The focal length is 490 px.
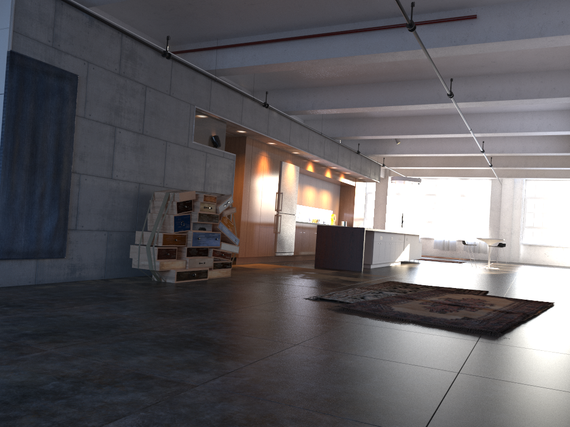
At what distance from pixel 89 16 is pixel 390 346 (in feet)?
17.7

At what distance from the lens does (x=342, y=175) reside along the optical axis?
15.6 meters

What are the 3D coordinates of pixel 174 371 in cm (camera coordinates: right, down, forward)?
(-71, 80, 266)

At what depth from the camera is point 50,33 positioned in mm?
5624

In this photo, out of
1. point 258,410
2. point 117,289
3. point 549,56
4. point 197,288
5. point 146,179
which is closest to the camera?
point 258,410

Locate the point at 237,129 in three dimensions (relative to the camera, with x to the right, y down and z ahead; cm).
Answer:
(-135, -187, 972)

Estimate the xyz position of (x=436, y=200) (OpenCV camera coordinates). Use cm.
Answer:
(628, -115, 2380)

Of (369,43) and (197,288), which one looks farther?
(369,43)

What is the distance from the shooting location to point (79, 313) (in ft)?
13.4

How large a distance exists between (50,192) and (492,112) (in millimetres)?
10028

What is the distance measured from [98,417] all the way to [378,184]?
20.6 meters

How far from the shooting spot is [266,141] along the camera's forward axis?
35.5ft

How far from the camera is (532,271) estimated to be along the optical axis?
15695 millimetres

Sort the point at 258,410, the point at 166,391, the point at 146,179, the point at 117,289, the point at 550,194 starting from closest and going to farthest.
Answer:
the point at 258,410 < the point at 166,391 < the point at 117,289 < the point at 146,179 < the point at 550,194

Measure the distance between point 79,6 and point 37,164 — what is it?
195 centimetres

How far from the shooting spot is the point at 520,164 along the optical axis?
17.0m

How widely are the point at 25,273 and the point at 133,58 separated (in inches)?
125

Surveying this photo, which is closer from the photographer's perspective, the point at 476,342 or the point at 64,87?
the point at 476,342

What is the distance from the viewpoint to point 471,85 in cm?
942

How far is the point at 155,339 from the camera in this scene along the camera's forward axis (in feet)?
11.0

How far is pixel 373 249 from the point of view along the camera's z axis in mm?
11880

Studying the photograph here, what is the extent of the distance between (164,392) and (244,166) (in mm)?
8315

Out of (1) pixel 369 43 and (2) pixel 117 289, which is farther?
(1) pixel 369 43
